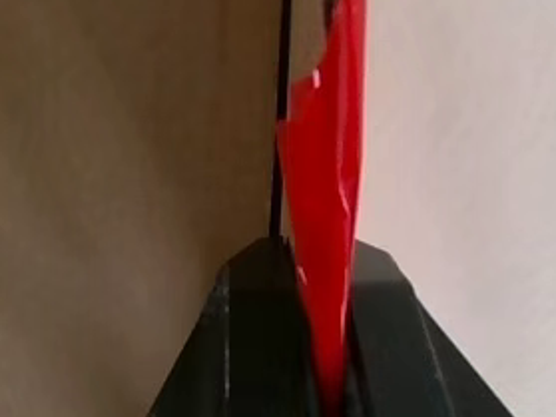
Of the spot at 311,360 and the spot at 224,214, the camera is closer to the spot at 311,360.
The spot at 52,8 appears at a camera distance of 11 cm.
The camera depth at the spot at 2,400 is 11 cm.
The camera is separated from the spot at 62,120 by 11 cm.
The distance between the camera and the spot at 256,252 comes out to 9 cm.
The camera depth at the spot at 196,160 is 11 cm.
